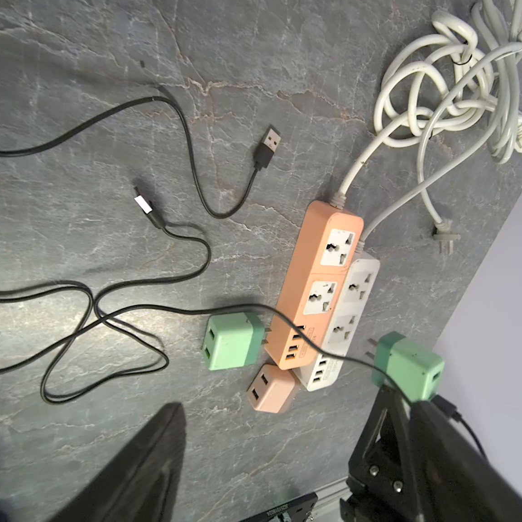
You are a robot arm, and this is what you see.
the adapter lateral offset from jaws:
92 mm right.
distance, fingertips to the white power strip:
248 mm.
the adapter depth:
234 mm.
